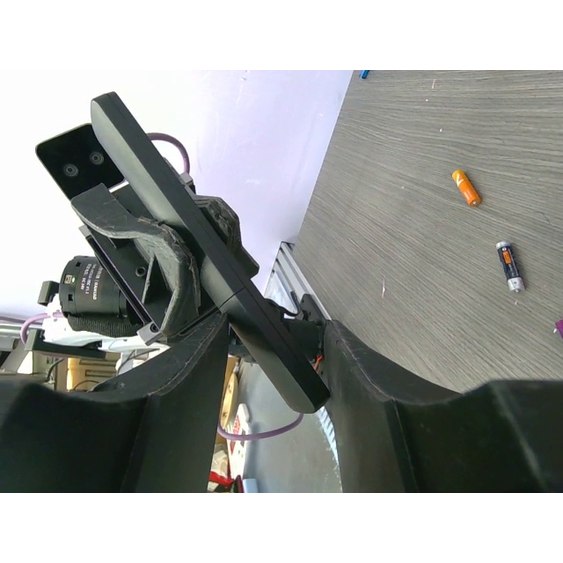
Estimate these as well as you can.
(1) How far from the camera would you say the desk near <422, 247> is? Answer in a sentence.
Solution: The distance from the camera to the desk near <422, 247> is 0.371 m.
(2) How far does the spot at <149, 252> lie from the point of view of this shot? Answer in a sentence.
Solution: In this image, the depth of the spot at <149, 252> is roughly 0.168 m.
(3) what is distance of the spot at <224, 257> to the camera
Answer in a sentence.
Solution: The camera's distance to the spot at <224, 257> comes out to 0.132 m.
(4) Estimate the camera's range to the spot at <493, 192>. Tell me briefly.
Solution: The depth of the spot at <493, 192> is 0.299 m.
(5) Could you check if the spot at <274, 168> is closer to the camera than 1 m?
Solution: yes
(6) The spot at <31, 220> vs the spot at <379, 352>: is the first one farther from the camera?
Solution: yes
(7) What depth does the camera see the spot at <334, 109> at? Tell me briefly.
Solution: The camera depth at the spot at <334, 109> is 0.652 m.
